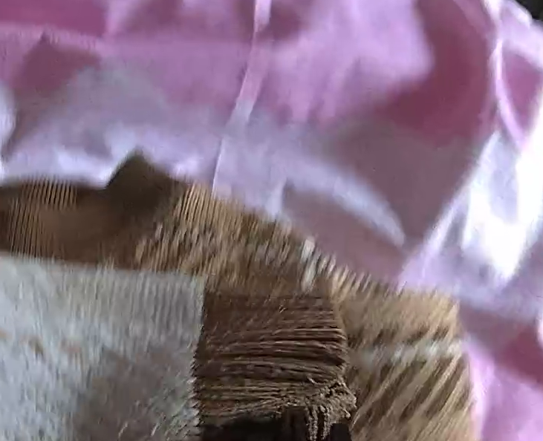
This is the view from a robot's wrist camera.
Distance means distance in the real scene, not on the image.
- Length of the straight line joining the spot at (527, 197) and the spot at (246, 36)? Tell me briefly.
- Just about 0.198 m.
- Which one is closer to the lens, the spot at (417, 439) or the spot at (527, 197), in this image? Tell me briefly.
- The spot at (417, 439).
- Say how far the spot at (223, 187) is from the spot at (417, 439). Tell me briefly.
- Roughly 0.148 m.
